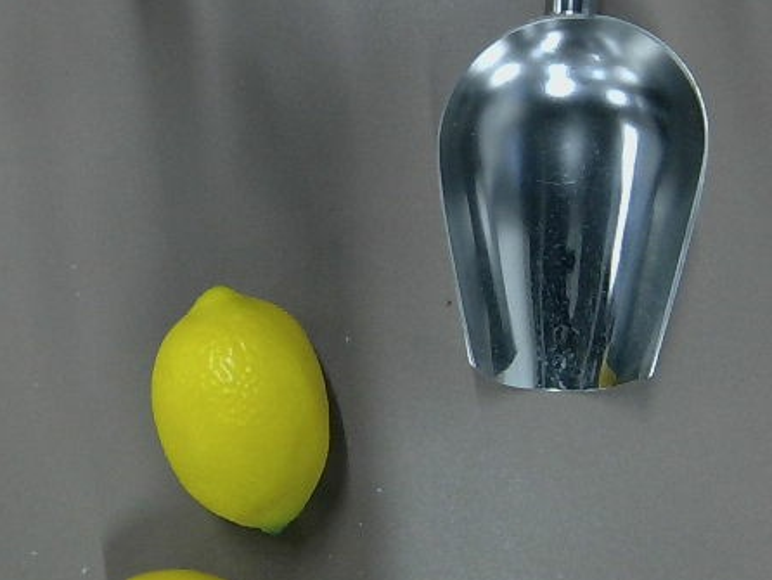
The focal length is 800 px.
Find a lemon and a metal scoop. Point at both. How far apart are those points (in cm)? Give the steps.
Lemon: at (239, 386), depth ≈ 28.3 cm
Metal scoop: at (573, 125), depth ≈ 29.1 cm
Gap across the image ≈ 15.2 cm
Depth gap = 29.1 - 28.3 = 0.8 cm
Distance = √(gap across the image² + depth gap²) = √(15.2² + 0.8²) = 15.2 cm
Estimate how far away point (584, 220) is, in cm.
29.8
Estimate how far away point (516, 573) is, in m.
0.331
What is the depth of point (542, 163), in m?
0.296
